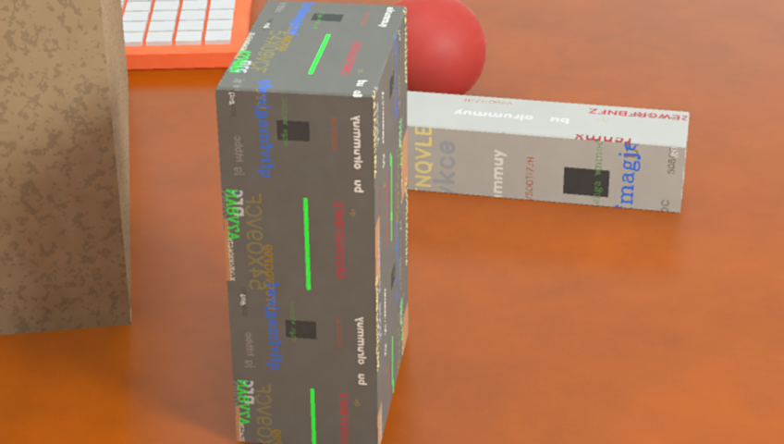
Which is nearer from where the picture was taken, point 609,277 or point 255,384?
point 255,384

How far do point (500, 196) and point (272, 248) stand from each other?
0.27m

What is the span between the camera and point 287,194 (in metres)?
0.66

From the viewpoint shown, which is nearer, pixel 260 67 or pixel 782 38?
pixel 260 67

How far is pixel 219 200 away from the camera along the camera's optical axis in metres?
0.92

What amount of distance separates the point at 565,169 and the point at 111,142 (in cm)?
26.3

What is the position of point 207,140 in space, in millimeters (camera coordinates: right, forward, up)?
(-109, 985, 48)

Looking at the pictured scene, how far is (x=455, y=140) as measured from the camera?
905 mm

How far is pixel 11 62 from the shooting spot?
733 mm

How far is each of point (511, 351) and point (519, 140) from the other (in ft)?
0.52

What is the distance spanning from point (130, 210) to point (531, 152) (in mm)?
219

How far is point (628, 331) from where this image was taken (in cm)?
79.3

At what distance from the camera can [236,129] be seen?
2.118ft

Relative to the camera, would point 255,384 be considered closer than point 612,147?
Yes

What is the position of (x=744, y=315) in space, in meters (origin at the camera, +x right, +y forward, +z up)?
(0.170, 0.805, -0.045)

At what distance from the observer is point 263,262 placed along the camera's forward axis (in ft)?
2.21

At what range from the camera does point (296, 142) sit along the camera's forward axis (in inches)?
25.38
